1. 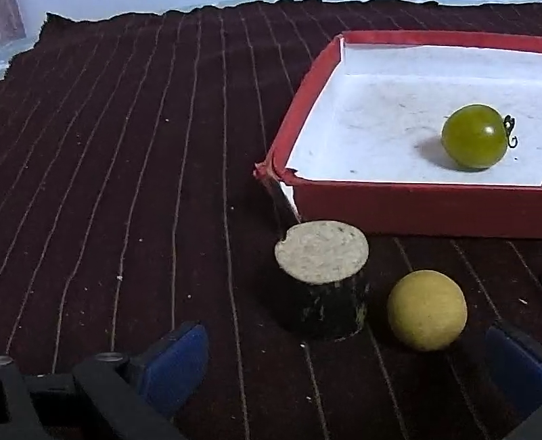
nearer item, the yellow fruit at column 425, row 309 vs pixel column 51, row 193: The yellow fruit at column 425, row 309.
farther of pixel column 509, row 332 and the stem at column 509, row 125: The stem at column 509, row 125.
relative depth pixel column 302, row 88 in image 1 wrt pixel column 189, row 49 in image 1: -19.8 cm.
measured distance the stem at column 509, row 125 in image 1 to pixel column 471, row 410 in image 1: 15.5 cm.
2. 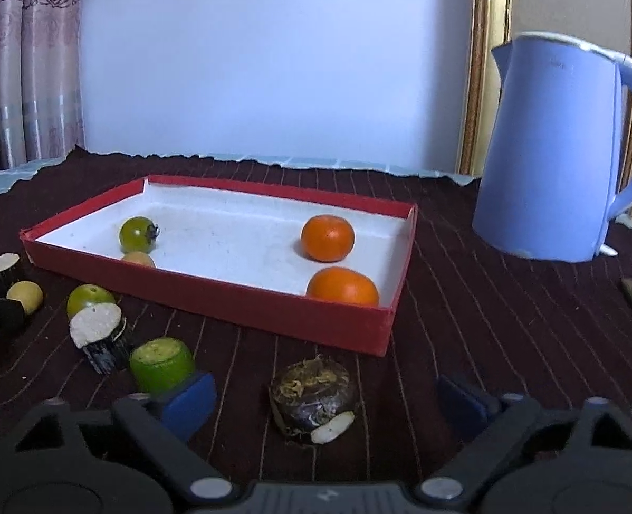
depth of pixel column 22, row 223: 39.4 cm.
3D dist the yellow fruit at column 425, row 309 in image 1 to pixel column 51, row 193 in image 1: 22.9 cm.
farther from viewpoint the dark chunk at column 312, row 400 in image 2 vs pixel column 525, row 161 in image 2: Pixel column 525, row 161 in image 2.
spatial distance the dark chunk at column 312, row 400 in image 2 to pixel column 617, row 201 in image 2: 37.3 cm.
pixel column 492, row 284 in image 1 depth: 18.5 cm.
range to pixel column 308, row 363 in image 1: 17.1 cm.
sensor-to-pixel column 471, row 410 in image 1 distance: 14.3 cm.
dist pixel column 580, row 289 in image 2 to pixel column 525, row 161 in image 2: 13.0 cm.
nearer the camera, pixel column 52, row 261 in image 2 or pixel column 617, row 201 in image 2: Pixel column 52, row 261 in image 2.
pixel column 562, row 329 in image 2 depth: 23.5 cm.
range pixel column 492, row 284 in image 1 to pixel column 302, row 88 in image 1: 14.8 cm.
